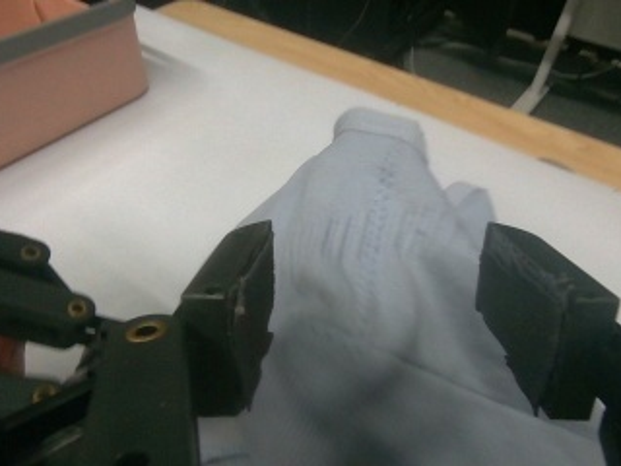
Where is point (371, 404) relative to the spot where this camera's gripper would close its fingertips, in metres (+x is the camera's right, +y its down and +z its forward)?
(0.013, 0.072, 0.079)

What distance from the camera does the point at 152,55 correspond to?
463mm

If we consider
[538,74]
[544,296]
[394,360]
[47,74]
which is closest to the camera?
[544,296]

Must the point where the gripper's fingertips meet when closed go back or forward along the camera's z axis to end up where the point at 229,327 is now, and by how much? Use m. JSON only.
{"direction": "back", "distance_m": 0.040}

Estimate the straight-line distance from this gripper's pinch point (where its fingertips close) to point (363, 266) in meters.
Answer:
0.102

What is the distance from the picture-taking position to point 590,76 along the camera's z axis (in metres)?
1.570

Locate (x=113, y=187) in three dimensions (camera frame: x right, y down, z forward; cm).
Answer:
(-14.7, -3.4, 32.5)

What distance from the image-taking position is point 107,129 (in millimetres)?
374

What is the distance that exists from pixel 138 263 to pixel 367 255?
6.04 inches

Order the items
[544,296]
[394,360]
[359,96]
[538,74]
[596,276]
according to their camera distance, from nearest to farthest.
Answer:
1. [544,296]
2. [394,360]
3. [596,276]
4. [359,96]
5. [538,74]

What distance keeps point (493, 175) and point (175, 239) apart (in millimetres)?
249

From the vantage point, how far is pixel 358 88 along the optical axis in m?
0.458

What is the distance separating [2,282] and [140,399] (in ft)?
0.309

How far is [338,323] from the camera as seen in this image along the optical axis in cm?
20.3

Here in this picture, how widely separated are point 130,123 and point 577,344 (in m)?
0.391

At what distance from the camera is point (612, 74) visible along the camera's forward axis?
1615mm

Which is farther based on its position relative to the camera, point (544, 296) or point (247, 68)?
point (247, 68)

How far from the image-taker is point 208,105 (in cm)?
39.8

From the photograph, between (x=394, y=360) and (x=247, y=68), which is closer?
(x=394, y=360)

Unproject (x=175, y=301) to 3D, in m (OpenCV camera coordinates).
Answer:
(-0.080, 0.041, 0.258)

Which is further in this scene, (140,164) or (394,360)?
(140,164)

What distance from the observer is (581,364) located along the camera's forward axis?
0.066m

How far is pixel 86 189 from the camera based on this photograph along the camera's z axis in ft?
1.062

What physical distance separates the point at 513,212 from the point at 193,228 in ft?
0.764

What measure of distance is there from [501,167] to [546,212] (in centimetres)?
5.5

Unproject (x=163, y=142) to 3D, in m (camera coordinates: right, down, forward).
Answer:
(-0.122, -0.076, 0.361)

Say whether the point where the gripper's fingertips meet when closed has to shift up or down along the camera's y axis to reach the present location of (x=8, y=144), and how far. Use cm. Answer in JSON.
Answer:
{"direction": "up", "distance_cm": 7.3}
